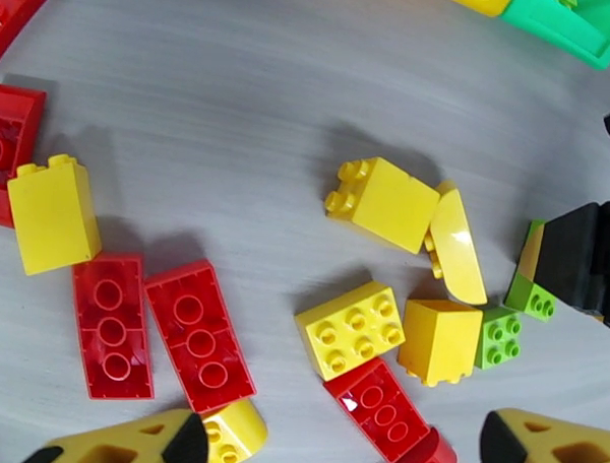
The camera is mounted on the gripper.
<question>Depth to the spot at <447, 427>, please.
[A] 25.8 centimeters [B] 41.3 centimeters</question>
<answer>A</answer>
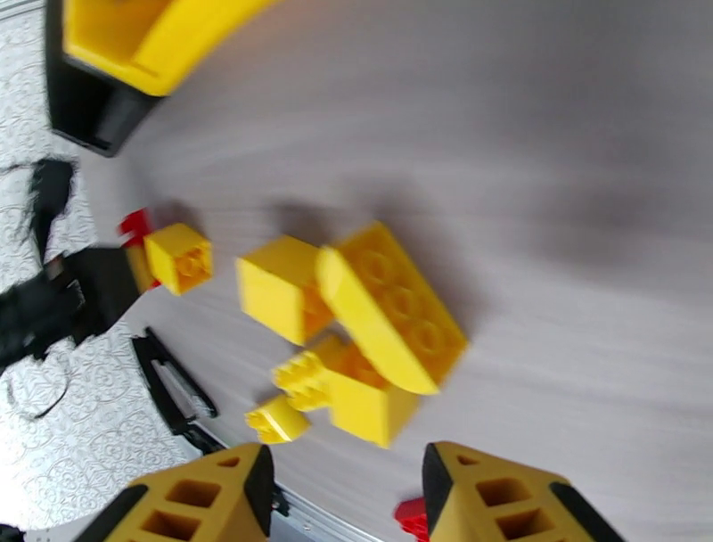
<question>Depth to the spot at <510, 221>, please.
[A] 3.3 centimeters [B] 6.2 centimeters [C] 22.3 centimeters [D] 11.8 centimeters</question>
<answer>D</answer>
